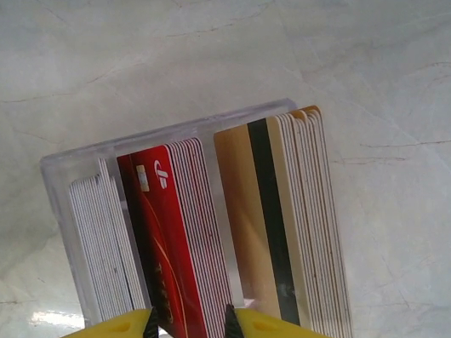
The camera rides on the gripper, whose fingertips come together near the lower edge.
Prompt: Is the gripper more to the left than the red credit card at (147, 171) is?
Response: No

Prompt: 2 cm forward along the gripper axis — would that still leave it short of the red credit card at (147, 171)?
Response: Yes

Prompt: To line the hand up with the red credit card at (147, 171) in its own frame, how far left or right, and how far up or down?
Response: Left: 1.6 cm, up: 2.8 cm

